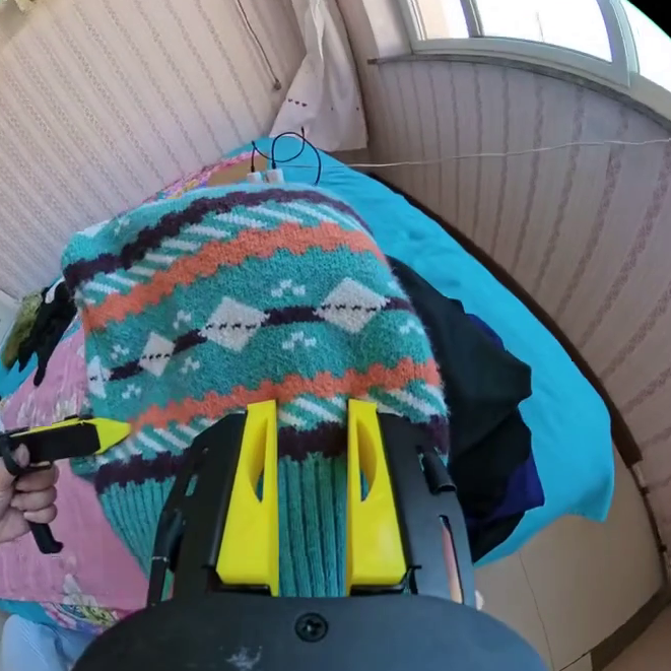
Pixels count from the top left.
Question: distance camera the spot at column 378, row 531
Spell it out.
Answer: six centimetres

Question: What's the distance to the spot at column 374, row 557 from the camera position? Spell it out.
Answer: five centimetres

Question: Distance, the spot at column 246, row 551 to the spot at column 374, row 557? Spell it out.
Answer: three centimetres

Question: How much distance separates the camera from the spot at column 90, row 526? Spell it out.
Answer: thirty-one centimetres

